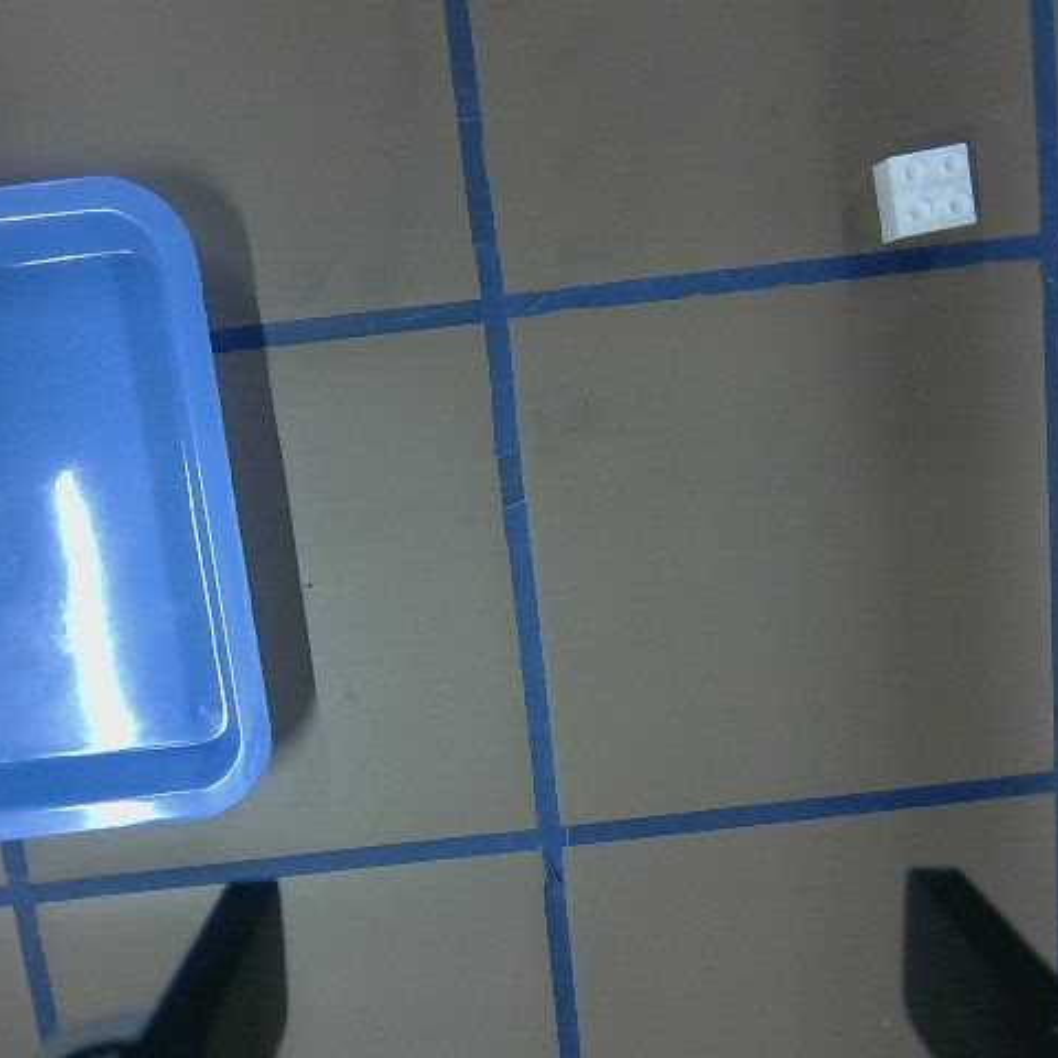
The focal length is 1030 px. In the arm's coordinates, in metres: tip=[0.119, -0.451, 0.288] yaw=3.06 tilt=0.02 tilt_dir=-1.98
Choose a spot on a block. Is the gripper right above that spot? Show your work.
Block: pixel (926, 186)
Going straight down, the gripper lands at: (535, 601)
Gap right in the picture ≈ 0.160 m
Gap up in the picture ≈ 0.168 m
Picture right, in the arm's axes = (cos(yaw), sin(yaw)) = (cos(3.06), sin(3.06)) = (-0.997, 0.082)
Picture up, in the arm's axes = (-sin(yaw), cos(yaw)) = (-0.082, -0.997)
Move = gap right × picture right + gap up × picture up = 0.160 × (-0.997, 0.082) + 0.168 × (-0.082, -0.997) = (-0.173, -0.154) m
Goal = tip + move = (0.119, -0.451) + (-0.173, -0.154) = (-0.054, -0.605) m
Distance to move = √((-0.173)² + (-0.154)²) = 0.232 m
Lined up (within 0.02 m)? 0.232 ≥ 0.02, so no
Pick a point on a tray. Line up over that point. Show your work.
Tray: pixel (29, 640)
Going straight down, the gripper lands at: (535, 601)
Gap right in the picture ≈ -0.224 m
Gap up in the picture ≈ -0.011 m
Picture right, in the arm's axes = (cos(yaw), sin(yaw)) = (cos(3.06), sin(3.06)) = (-0.997, 0.082)
Picture up, in the arm's axes = (-sin(yaw), cos(yaw)) = (-0.082, -0.997)
Move = gap right × picture right + gap up × picture up = -0.224 × (-0.997, 0.082) + (-0.011) × (-0.082, -0.997) = (0.224, -0.007) m
Goal = tip + move = (0.119, -0.451) + (0.224, -0.007) = (0.343, -0.458) m
Distance to move = √(0.224² + (-0.007)²) = 0.224 m
Lined up before the move (within 0.02 m)? 0.224 ≥ 0.02, so no
